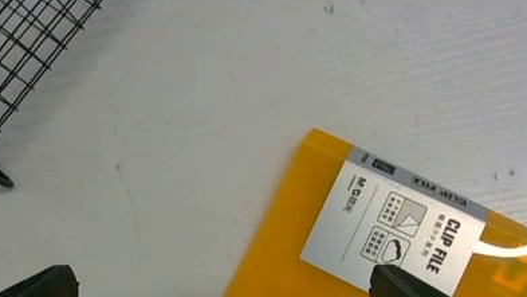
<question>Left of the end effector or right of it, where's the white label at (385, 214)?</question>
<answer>Right, that's it.</answer>
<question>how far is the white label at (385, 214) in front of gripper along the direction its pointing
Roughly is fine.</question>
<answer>Still 0.07 m.</answer>
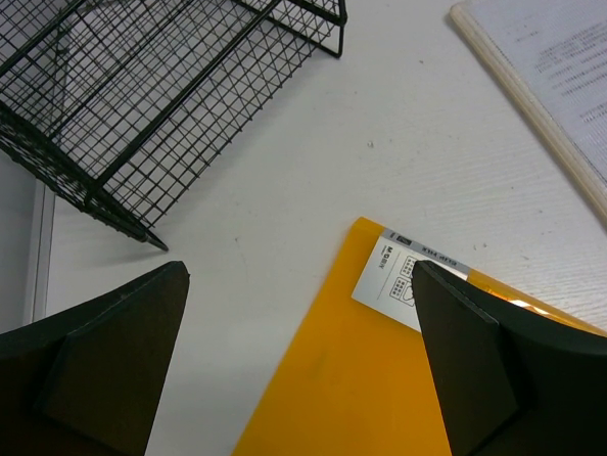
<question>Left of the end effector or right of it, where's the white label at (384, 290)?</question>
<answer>Right, that's it.</answer>
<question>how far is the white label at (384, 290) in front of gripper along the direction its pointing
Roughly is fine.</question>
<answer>Still 0.07 m.</answer>
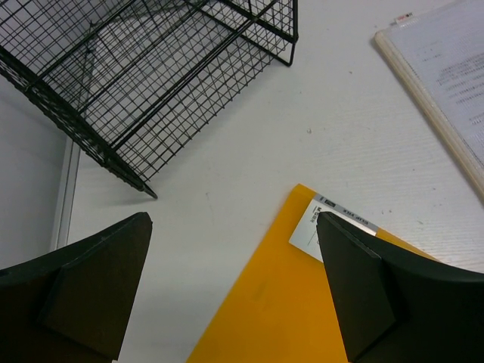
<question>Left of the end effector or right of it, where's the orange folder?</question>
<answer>Right, that's it.</answer>
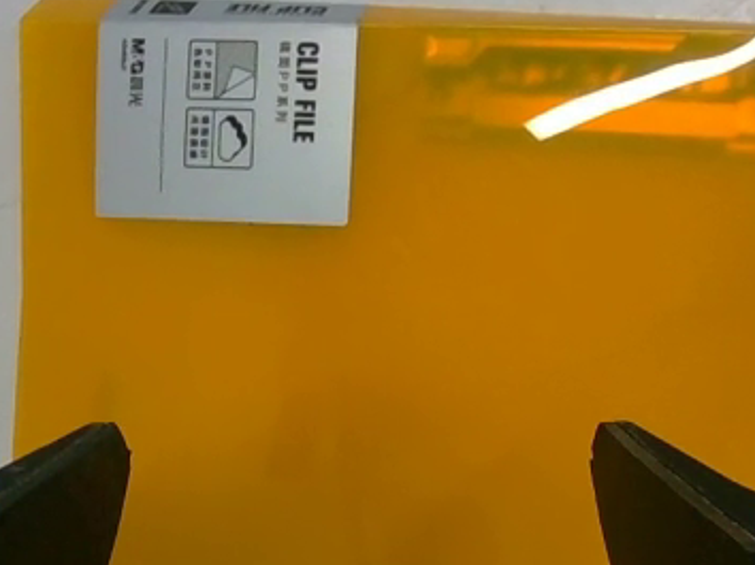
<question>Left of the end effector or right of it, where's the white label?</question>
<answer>Left, that's it.</answer>
